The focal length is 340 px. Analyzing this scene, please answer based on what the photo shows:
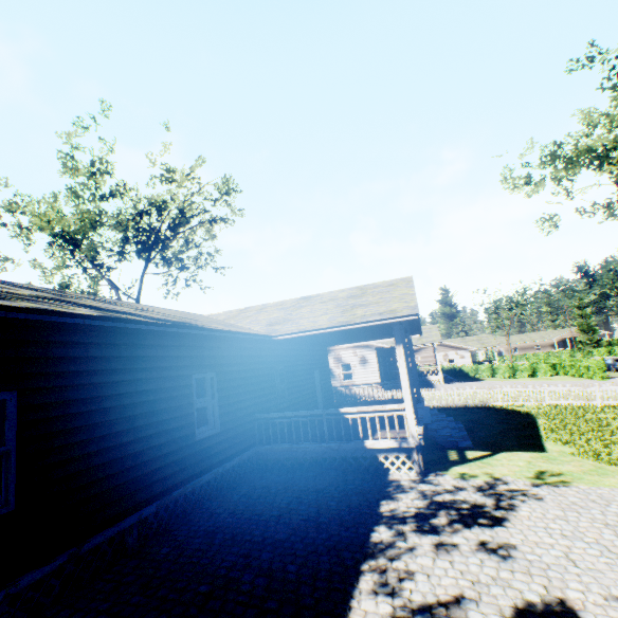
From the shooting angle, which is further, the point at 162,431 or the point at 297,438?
the point at 297,438

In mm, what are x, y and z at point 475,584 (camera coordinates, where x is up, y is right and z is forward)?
(-3940, 2361, 4873)

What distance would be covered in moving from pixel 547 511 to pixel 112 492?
8.49m

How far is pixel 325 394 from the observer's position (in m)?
19.0

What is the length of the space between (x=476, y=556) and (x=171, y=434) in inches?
245

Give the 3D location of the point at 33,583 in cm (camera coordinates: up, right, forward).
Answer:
(-388, -389, 459)

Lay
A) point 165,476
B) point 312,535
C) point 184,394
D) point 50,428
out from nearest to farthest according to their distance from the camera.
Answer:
1. point 50,428
2. point 312,535
3. point 165,476
4. point 184,394

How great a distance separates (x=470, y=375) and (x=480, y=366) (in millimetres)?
1984

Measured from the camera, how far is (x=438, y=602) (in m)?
4.53

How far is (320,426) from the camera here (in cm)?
1353

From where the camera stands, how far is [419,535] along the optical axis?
20.3ft

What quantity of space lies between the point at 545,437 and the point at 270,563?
11792 mm

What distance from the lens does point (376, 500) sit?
776 centimetres

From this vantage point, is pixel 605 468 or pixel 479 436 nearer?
pixel 605 468

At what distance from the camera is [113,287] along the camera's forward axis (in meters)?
29.6

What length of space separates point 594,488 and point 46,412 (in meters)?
11.5

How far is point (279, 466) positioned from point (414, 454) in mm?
4100

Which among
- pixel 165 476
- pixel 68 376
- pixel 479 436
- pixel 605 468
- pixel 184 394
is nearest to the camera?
pixel 68 376

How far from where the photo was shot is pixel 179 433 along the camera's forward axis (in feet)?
25.2

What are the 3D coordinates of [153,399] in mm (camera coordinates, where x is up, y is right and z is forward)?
(-1967, -3345, 7142)

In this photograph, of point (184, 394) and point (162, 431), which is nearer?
point (162, 431)

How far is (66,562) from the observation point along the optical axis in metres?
4.87

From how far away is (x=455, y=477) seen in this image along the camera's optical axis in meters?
9.04
